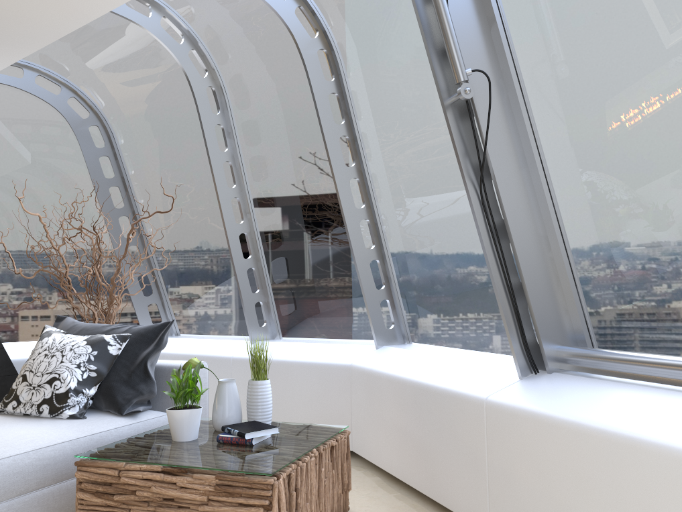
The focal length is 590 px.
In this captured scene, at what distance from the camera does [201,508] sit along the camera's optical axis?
232 centimetres

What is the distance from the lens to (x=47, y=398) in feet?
10.8

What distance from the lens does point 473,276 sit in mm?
3367

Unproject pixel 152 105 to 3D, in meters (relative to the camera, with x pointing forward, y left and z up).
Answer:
(5.27, 1.67, 1.34)

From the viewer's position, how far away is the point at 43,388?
3.31 m

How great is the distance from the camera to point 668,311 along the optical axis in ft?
7.40

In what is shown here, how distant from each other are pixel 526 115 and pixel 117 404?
2.65m

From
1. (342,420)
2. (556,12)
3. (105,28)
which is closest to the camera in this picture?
(556,12)

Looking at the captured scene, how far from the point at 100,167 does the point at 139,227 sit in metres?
0.67

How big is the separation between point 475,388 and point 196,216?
3373mm

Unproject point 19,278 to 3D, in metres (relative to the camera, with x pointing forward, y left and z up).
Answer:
(5.24, 2.84, -0.20)

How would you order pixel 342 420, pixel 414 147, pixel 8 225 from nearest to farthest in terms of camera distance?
pixel 414 147 < pixel 342 420 < pixel 8 225

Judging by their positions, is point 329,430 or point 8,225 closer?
point 329,430

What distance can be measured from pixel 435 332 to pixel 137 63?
3.33 metres

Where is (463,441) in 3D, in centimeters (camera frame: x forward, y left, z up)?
(275, -57, -86)

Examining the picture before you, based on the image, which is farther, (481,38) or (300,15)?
(300,15)

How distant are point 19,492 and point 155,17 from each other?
127 inches

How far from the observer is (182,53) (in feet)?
14.7

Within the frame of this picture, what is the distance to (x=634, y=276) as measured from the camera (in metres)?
2.35

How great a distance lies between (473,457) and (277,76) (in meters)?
3.05

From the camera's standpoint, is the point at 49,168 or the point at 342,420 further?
the point at 49,168

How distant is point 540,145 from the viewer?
8.57 feet

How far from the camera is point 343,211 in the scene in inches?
160
